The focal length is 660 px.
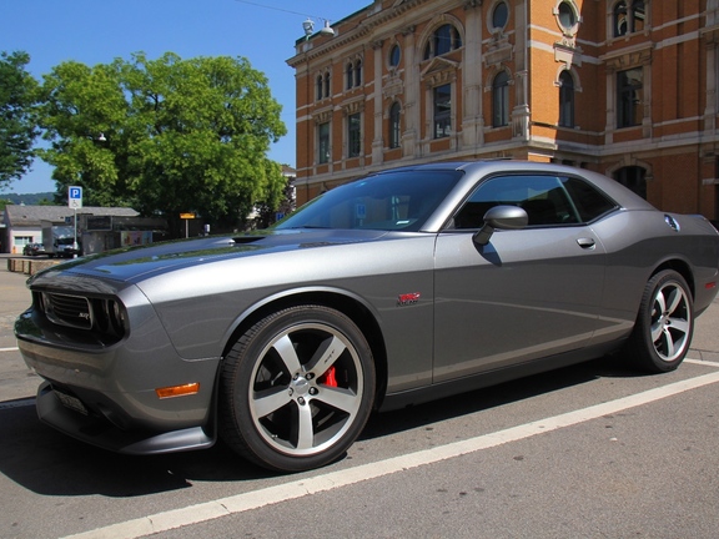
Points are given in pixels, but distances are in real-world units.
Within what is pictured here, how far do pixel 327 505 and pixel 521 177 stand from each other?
2490 millimetres

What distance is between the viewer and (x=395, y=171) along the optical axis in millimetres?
4476

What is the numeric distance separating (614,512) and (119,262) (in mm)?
2464

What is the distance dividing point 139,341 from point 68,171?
44.9m

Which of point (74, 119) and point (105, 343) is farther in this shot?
point (74, 119)

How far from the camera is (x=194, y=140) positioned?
142 ft

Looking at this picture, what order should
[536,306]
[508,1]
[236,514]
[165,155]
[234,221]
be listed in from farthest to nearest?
[234,221], [165,155], [508,1], [536,306], [236,514]

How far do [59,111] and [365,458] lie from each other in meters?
50.2

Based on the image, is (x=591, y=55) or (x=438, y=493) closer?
(x=438, y=493)

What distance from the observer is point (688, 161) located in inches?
1188

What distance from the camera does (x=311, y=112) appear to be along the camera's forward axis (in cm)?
4892

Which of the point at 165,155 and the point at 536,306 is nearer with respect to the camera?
the point at 536,306

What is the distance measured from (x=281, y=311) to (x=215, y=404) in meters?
0.50

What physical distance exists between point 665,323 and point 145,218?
167ft

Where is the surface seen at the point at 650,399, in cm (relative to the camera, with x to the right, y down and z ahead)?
(189, 85, 429)

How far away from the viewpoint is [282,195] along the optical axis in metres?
55.4

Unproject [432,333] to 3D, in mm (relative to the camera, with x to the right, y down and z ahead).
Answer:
(378, 333, 3426)

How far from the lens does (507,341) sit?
12.4ft

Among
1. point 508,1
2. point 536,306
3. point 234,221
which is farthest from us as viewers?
point 234,221

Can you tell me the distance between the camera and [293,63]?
50.6 meters

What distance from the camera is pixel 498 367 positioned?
383 centimetres

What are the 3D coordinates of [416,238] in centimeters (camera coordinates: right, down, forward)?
(30, -16, 351)

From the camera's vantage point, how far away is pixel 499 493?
2.86m
